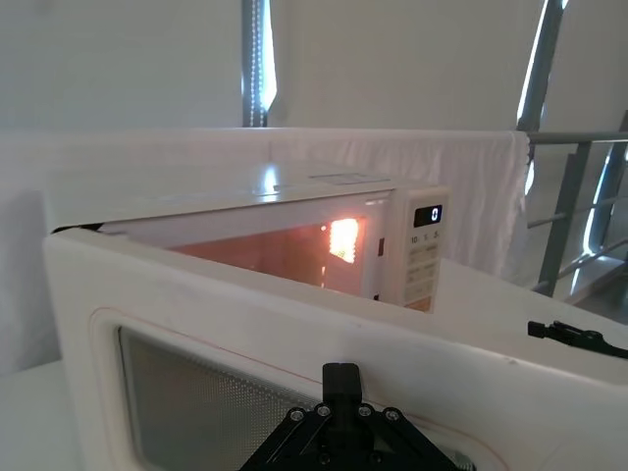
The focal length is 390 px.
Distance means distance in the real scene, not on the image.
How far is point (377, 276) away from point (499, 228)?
0.988m

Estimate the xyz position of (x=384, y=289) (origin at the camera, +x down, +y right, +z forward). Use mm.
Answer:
(68, 83, 488)

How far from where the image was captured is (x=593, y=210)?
2311 mm

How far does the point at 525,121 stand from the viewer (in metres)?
1.740

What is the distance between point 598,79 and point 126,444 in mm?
2607

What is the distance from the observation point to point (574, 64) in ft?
6.056

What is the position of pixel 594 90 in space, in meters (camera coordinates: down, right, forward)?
(-0.777, 1.485, 2.069)

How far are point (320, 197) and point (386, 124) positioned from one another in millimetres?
894

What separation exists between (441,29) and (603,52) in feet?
4.421

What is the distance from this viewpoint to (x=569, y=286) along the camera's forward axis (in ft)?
7.765

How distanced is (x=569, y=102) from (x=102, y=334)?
7.541ft

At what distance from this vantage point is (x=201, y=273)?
200 millimetres

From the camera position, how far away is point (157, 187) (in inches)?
15.49

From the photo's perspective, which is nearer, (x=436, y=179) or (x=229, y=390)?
(x=229, y=390)

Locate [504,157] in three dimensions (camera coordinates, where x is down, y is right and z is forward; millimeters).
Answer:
(-245, 589, 1218)

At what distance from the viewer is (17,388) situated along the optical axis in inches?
18.79

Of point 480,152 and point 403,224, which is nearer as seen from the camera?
point 403,224

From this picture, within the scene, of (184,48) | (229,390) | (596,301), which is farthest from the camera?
(596,301)

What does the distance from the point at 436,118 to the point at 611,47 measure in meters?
1.458

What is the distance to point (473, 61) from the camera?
1405 mm

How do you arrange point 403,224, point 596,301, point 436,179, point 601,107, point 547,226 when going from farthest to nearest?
point 596,301 → point 601,107 → point 547,226 → point 436,179 → point 403,224

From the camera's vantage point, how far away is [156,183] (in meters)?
0.415

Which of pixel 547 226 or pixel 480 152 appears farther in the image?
pixel 547 226
